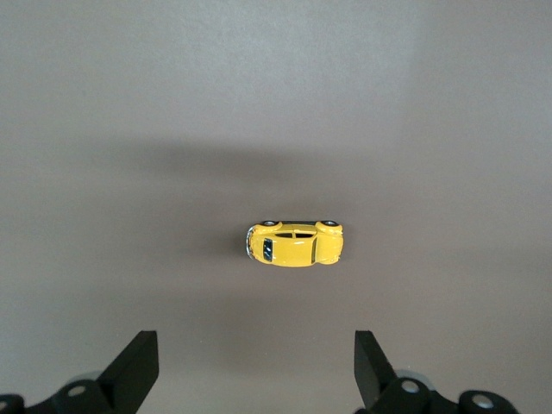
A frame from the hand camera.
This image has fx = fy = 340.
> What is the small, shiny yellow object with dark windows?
It is a toy car shaped like a Beetle.
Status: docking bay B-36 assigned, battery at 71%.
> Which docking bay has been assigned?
B-36
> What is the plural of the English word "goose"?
Geese
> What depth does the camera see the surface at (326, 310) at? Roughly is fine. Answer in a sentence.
The distance from the camera to the surface at (326, 310) comes out to 43 centimeters.
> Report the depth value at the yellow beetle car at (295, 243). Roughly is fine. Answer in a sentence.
Relative to the camera, the yellow beetle car at (295, 243) sits at a depth of 35 centimeters.
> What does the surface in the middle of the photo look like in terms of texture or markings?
It is a smooth, plain grey surface with soft, blurry shadows across it.
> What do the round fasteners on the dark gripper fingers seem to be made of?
Metal
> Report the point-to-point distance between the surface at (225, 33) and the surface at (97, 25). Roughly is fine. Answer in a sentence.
The direct distance between the surface at (225, 33) and the surface at (97, 25) works out to 12 centimeters.
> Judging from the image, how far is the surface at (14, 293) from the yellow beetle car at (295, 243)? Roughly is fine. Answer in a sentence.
The actual distance between the surface at (14, 293) and the yellow beetle car at (295, 243) is close to 33 centimeters.
